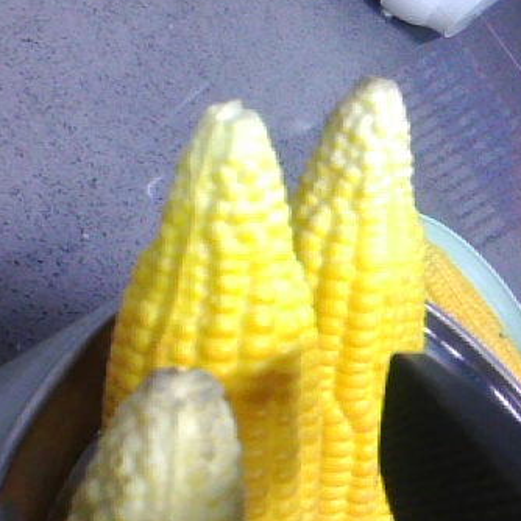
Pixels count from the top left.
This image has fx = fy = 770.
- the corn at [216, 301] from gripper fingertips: 2.4 cm
